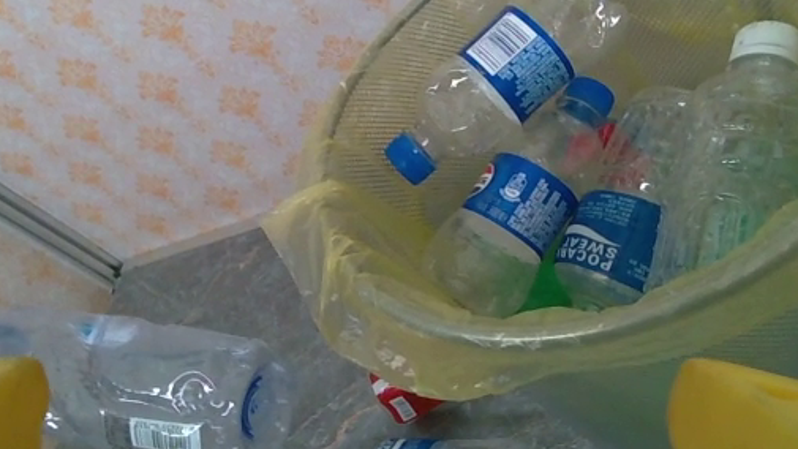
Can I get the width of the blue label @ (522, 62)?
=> In reality, the blue label @ (522, 62) is 5.2 centimetres wide.
